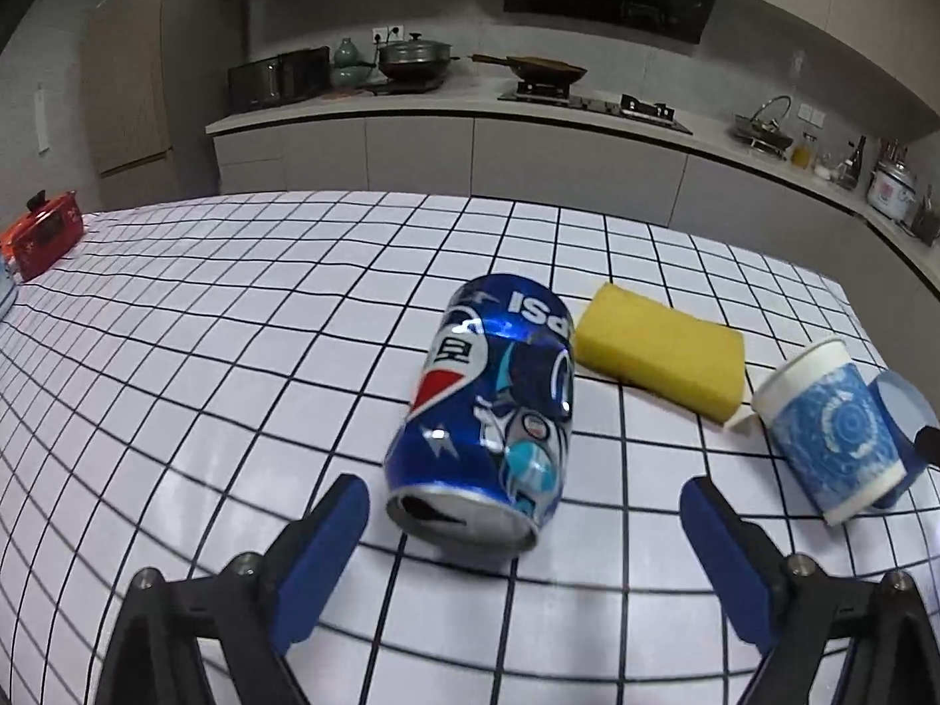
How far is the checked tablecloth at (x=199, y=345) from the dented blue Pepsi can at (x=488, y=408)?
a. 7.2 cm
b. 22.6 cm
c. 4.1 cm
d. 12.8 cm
b
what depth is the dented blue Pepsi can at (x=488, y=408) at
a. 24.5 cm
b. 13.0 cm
b
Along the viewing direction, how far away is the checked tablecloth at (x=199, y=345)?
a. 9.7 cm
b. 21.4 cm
b
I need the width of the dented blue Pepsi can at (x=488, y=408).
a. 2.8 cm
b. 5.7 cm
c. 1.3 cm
b
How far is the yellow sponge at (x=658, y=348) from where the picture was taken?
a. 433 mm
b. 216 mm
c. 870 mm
b
